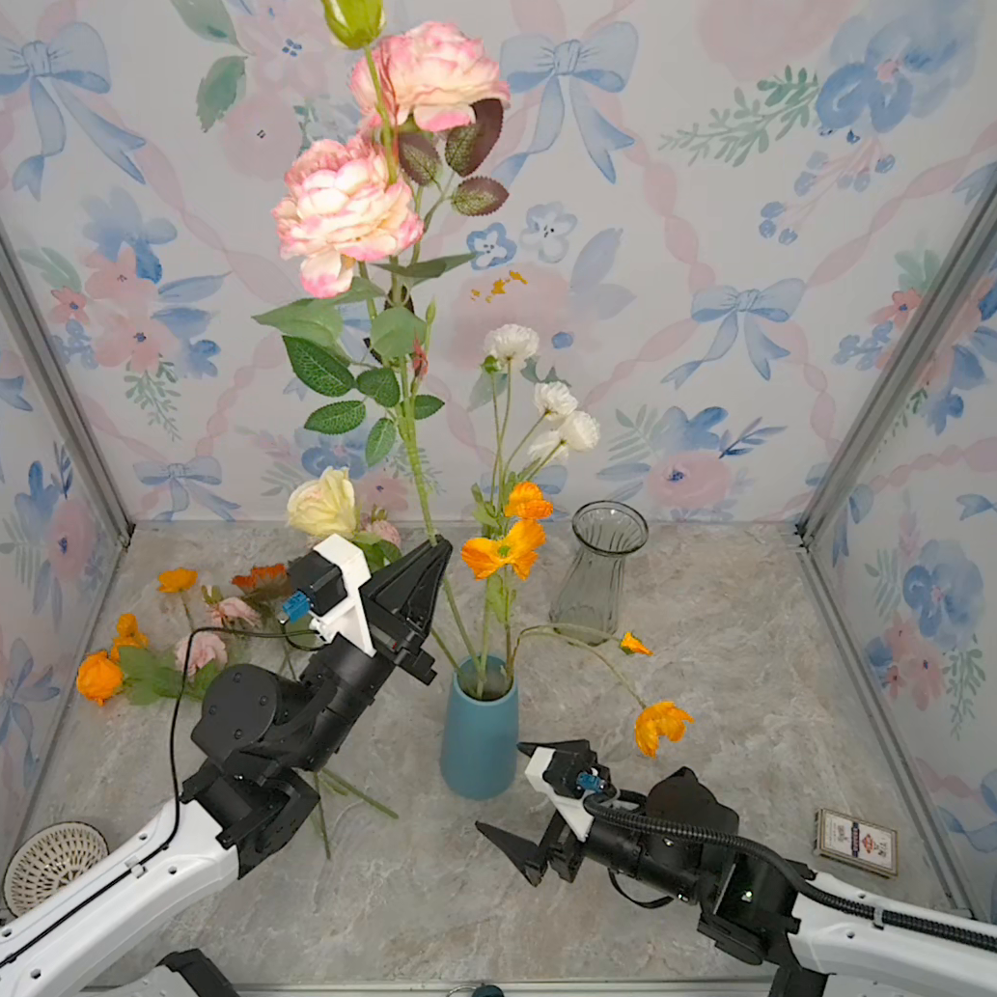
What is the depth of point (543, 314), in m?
0.984
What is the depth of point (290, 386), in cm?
106.8
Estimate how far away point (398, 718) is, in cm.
100.5
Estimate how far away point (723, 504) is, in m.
1.242
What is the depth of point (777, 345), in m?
1.015
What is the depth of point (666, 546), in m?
1.213
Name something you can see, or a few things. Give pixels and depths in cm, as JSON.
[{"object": "teal ceramic vase", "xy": [483, 705], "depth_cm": 77.4}, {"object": "white ranunculus flower stem", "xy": [554, 425], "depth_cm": 76.9}, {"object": "clear glass vase", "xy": [586, 604], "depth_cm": 111.4}, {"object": "orange ranunculus flower stem", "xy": [102, 674], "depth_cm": 99.6}]
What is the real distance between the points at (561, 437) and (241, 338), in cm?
50.4
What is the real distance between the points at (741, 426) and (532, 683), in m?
0.525
